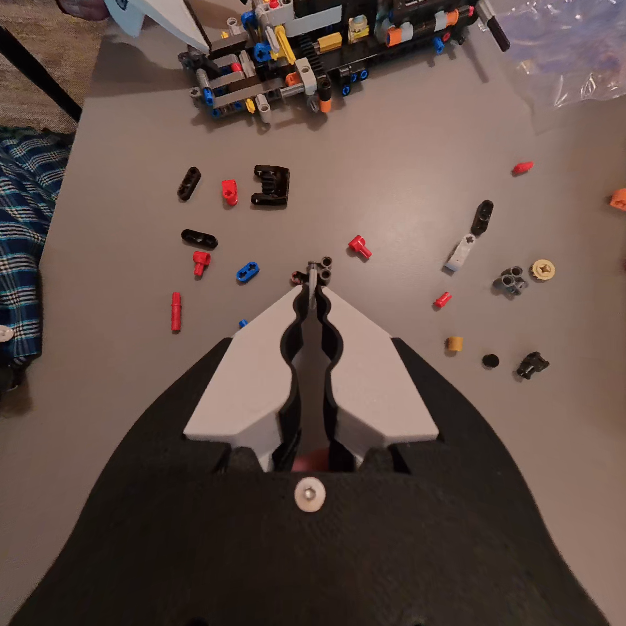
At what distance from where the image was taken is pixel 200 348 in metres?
0.163

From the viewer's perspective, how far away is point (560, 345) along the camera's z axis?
6.17 inches

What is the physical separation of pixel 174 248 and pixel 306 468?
0.524ft

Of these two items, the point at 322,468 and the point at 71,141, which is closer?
the point at 322,468

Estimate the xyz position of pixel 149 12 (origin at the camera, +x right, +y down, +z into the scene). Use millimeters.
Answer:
(-100, -184, 160)

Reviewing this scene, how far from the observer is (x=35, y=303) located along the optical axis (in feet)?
0.545

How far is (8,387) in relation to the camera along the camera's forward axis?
15.0 cm

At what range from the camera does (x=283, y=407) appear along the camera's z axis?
0.070 meters

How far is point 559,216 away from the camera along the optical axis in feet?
0.555

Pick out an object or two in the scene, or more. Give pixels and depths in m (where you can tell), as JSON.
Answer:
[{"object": "thin grey axle", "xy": [312, 288]}, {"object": "dark grey double connector", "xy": [326, 267], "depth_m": 0.162}]

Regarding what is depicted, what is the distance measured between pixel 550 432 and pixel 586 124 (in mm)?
205

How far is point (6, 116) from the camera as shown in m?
1.085

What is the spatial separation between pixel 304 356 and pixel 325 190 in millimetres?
111

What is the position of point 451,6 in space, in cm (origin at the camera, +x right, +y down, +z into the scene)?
(9.0, -19.9, 17.0)

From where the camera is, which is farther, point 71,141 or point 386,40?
point 71,141

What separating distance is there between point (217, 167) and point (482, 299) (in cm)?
19.5

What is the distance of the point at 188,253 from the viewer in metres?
0.173

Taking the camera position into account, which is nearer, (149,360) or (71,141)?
(149,360)
